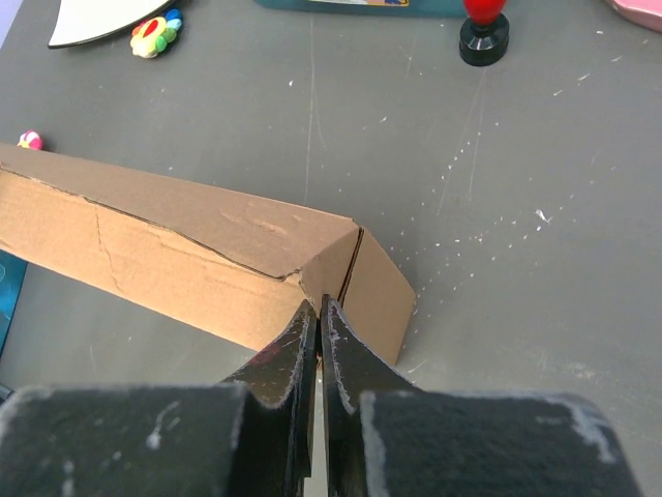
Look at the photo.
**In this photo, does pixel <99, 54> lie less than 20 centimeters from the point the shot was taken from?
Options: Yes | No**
No

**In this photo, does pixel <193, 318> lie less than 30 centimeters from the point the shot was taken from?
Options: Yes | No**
Yes

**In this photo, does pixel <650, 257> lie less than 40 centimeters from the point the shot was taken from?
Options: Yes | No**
Yes

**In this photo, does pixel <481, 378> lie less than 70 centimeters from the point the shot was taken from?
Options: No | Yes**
Yes

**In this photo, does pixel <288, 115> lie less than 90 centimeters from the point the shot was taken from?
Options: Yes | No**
Yes

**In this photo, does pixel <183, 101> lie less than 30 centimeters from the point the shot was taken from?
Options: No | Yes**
No

